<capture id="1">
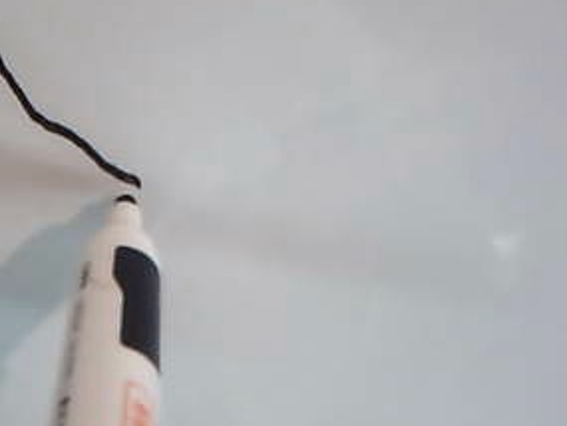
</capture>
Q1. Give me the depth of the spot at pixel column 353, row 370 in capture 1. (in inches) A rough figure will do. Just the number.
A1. 7

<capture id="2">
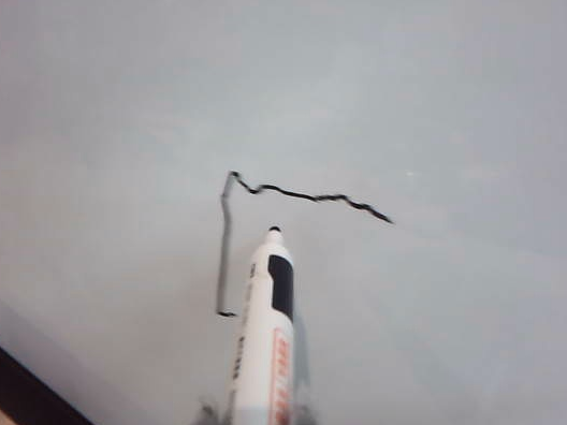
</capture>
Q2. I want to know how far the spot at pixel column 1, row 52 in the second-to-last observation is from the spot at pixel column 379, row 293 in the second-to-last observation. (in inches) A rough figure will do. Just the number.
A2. 4

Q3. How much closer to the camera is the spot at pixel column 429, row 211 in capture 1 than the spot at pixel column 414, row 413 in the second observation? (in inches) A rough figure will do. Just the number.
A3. 2

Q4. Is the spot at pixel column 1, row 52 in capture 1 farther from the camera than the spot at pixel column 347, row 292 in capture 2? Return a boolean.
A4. False

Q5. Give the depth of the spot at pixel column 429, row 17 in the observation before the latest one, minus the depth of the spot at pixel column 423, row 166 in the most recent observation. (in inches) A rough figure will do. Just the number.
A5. -1

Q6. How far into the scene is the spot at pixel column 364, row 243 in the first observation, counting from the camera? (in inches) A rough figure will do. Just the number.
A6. 7

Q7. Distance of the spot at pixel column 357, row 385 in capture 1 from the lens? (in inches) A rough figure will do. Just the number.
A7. 7

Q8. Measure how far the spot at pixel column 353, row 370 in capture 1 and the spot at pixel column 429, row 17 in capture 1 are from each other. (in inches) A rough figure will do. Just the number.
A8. 3

